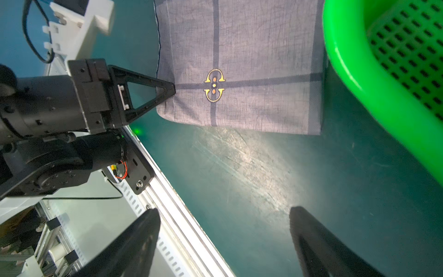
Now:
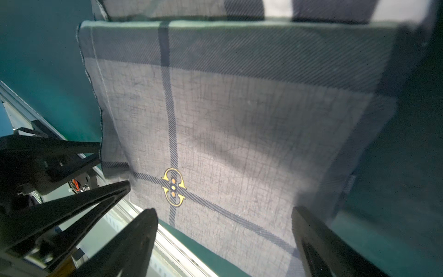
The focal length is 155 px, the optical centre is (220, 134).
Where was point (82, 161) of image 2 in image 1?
moved
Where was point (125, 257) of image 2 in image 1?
on the gripper
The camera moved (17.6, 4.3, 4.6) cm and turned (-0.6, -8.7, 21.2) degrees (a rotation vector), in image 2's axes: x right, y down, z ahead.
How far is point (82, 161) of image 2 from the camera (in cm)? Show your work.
Match in image 1: it moved, so can't triangulate
Depth ≈ 17.5 cm
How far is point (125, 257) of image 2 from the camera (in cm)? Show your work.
Match in image 1: it moves with the camera, so can't triangulate
Depth ≈ 6.6 cm
